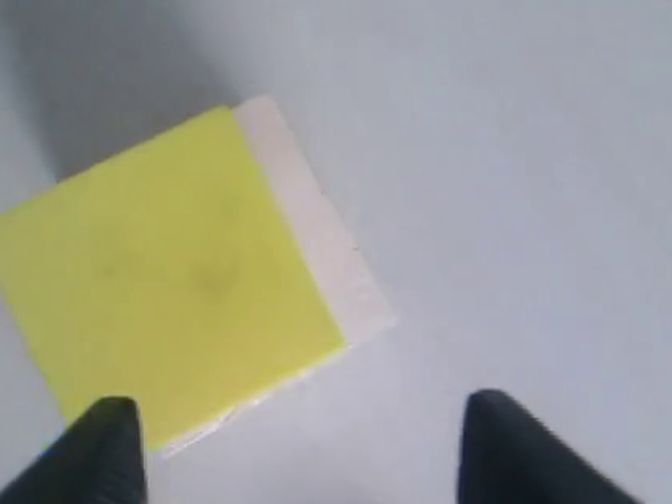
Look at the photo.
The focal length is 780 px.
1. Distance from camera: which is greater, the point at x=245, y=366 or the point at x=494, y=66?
the point at x=494, y=66
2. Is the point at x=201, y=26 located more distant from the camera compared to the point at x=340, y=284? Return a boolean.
true
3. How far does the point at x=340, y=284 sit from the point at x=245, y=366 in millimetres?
about 68 mm
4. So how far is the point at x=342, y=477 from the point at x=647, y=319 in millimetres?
about 138 mm
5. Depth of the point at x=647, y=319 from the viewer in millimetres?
about 327 mm
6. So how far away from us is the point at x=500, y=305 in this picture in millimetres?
about 318 mm
